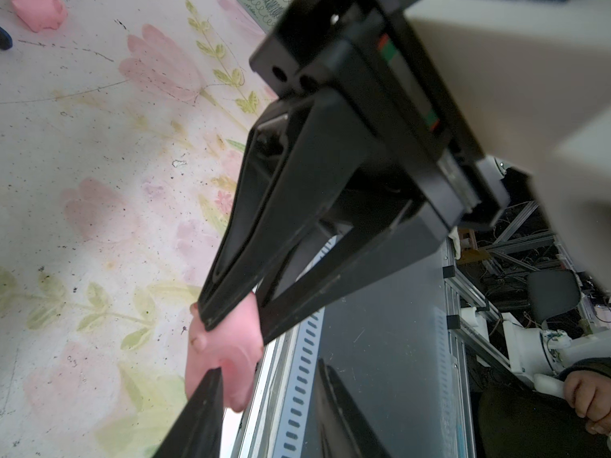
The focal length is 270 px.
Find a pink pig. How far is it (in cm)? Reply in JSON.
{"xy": [228, 348], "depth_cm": 9.4}
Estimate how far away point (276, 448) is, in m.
0.297
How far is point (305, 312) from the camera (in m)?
0.098
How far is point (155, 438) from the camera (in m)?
0.235
